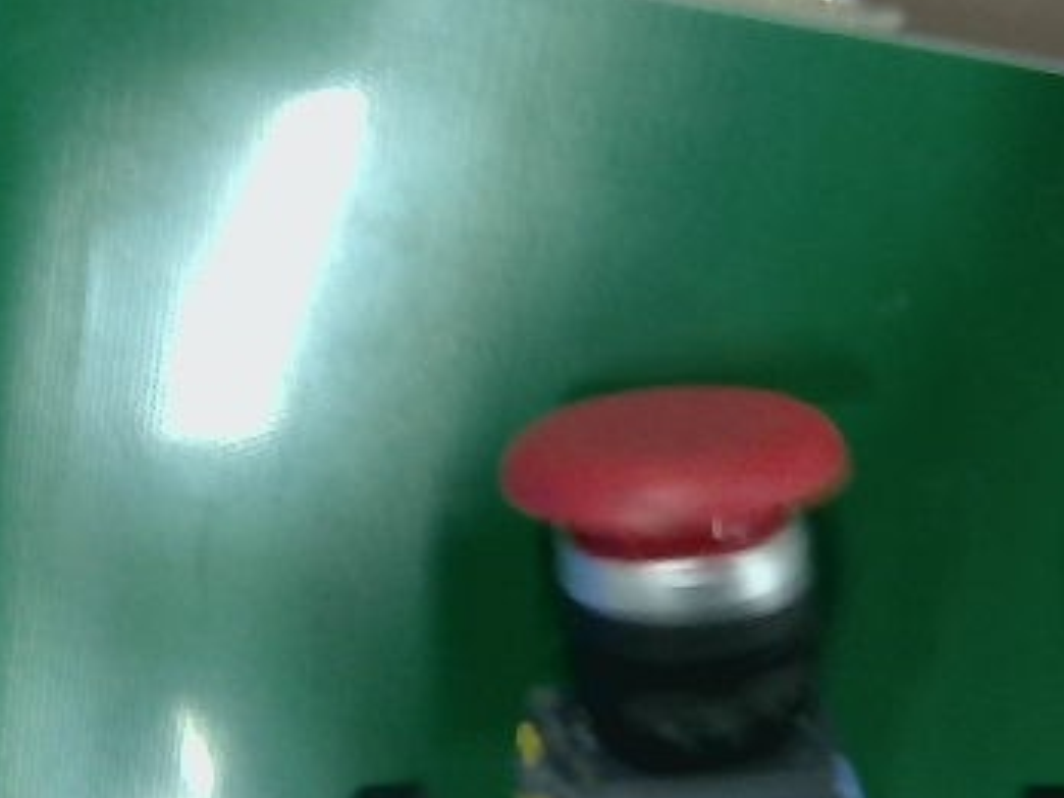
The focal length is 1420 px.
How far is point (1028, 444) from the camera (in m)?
0.18
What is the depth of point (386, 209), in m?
0.18
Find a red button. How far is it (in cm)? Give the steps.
Pixel: (671, 475)
Edges: (502, 485), (847, 460)
Size in pixels = √((847 - 502)² + (485 - 460)²) = 346 px
Physical size ≈ 4.3 cm
Depth = focal length · physical size / size in pixels = 1420 · 4.3 / 346 = 17.6 cm
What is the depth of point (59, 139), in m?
0.18
